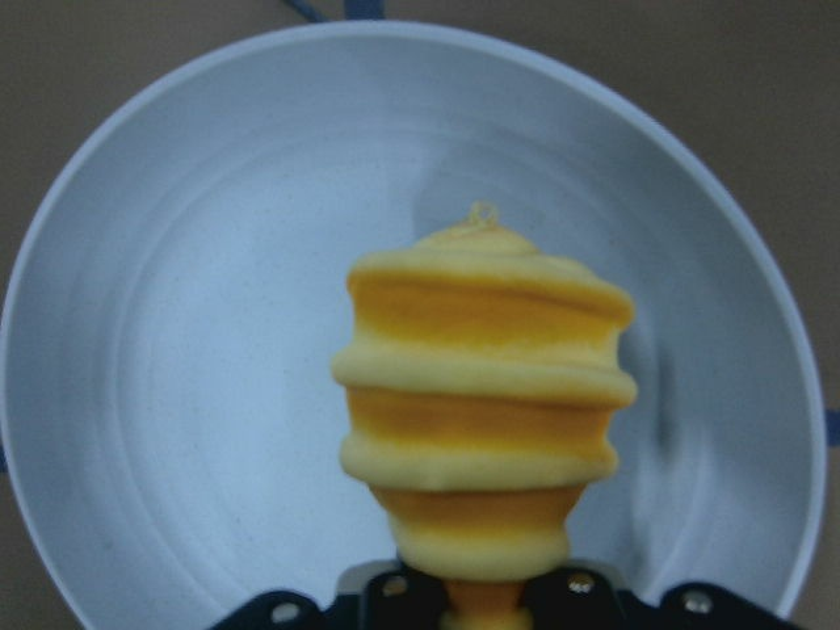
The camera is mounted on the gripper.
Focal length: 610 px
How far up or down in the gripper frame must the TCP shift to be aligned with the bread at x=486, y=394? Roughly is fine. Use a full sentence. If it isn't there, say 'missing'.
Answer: On the wrist cam picture, the bread at x=486, y=394 is away from where the fingers aim, vertically, by 5 centimetres up.
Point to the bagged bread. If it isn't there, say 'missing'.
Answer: missing
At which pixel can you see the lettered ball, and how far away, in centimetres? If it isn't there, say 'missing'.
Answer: missing
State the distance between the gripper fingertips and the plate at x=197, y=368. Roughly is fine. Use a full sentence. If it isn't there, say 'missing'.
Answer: The plate at x=197, y=368 is located 9 centimetres from the end effector's fingertips.
